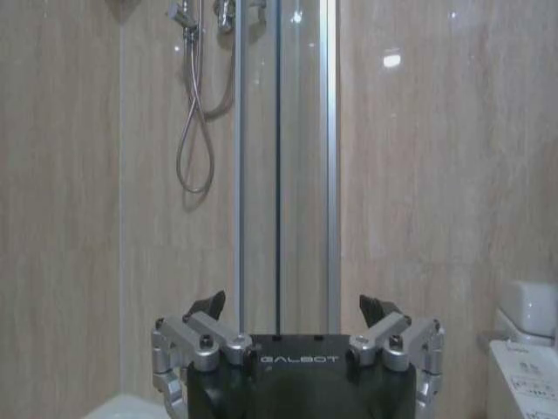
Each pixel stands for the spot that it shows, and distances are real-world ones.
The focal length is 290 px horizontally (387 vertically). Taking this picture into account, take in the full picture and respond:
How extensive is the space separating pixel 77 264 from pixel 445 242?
105.9 centimetres

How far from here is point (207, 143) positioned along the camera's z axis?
34.54 inches

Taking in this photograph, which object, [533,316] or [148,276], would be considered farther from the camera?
[148,276]

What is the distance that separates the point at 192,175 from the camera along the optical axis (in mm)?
900

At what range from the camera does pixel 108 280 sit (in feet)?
3.164

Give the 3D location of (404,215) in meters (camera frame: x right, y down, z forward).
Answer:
(0.293, 0.001, 0.680)

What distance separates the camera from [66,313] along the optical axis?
85.9cm

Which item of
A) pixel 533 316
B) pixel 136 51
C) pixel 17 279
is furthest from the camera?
pixel 136 51

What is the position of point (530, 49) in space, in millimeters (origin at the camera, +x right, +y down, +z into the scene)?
(530, -266, 598)

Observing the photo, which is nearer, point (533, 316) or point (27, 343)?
point (533, 316)

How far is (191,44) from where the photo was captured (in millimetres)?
881

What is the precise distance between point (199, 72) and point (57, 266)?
24.30 inches

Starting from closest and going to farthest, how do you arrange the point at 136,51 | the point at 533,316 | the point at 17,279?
the point at 533,316 → the point at 17,279 → the point at 136,51

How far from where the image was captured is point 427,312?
65.4 centimetres

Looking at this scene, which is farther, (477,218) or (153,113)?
(153,113)

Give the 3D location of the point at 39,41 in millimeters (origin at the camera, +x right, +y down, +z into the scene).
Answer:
(-710, -379, 810)

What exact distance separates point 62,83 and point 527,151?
4.089 feet

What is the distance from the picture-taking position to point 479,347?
0.618 meters

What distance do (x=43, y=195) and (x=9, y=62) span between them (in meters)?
0.277

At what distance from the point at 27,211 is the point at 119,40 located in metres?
0.530

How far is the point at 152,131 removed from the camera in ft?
3.171

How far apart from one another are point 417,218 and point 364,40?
366mm

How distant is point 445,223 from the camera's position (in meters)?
0.648
